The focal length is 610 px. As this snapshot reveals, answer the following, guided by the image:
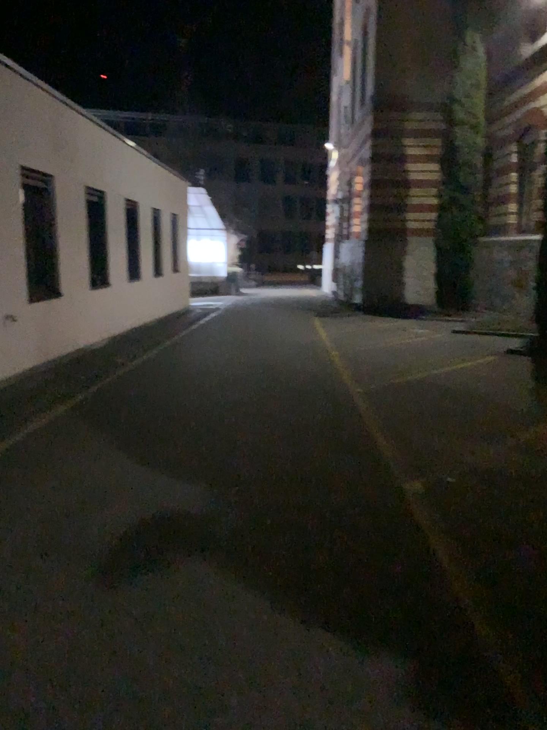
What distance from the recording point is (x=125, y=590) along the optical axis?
2.89 m

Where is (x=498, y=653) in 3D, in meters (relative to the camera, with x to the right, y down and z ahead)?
(0.89, 1.17, 2.41)

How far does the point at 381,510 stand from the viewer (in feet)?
12.6

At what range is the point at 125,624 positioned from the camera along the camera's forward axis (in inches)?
103

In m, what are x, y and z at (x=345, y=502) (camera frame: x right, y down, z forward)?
(0.48, 0.95, 4.00)

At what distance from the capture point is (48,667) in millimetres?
2330

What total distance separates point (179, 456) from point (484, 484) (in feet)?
7.73

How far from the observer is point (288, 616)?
2.67 m

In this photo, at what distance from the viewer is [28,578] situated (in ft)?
9.98

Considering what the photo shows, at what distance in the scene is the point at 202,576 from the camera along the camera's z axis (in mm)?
3025

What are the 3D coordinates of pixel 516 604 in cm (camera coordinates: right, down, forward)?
(110, 112, 275)

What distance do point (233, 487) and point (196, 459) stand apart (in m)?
0.71

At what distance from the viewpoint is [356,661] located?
236 centimetres

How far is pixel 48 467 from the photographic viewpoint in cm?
480

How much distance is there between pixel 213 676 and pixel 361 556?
47.2 inches

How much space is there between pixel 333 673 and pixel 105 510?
6.80ft
